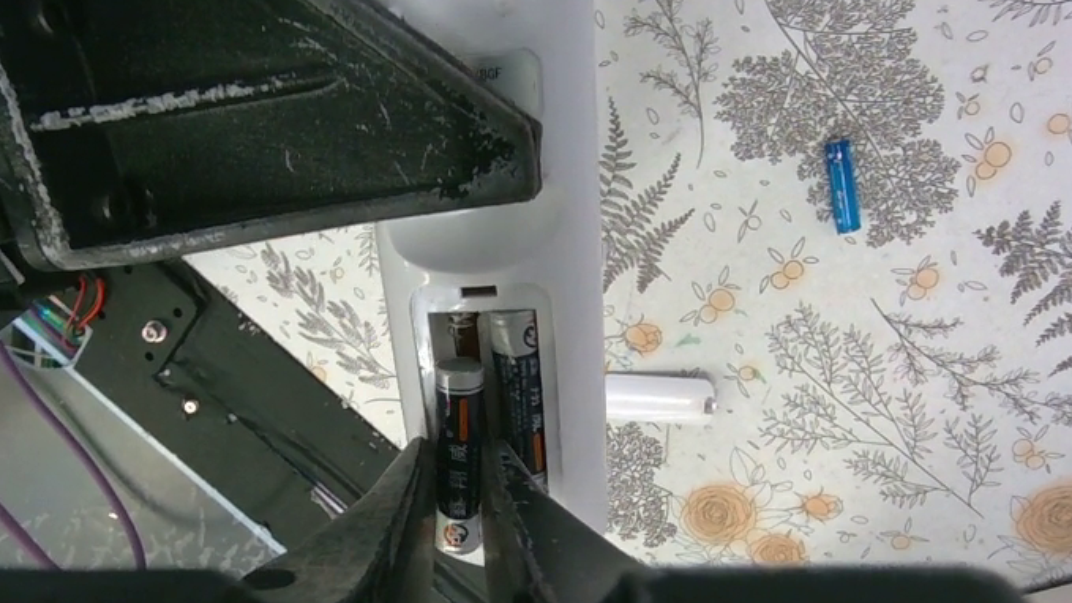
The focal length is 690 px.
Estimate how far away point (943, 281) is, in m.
0.328
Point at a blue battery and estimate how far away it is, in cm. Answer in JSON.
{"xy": [837, 149], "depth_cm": 31.1}
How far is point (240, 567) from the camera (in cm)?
49.0
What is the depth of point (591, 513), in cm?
15.3
